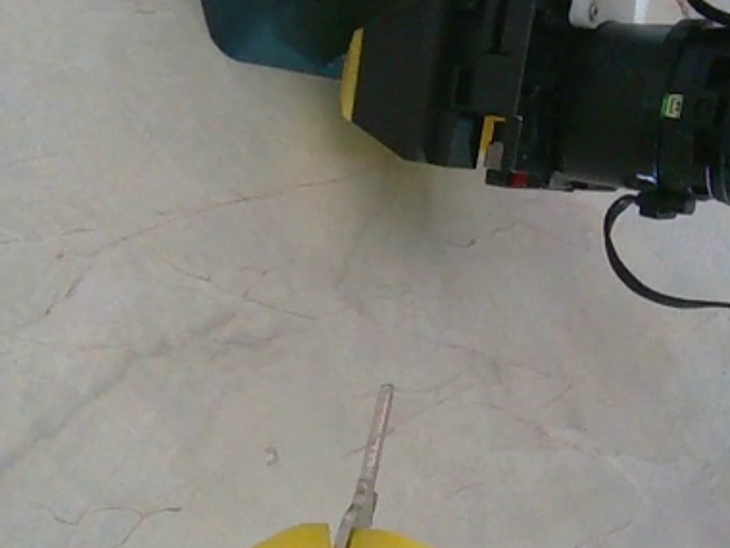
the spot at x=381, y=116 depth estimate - 28 cm
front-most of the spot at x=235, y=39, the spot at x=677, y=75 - The spot at x=677, y=75
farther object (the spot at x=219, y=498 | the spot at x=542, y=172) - The spot at x=542, y=172
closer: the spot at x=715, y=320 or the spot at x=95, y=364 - The spot at x=95, y=364
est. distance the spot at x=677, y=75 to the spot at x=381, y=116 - 10 cm
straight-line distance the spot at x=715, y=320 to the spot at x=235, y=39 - 37 cm
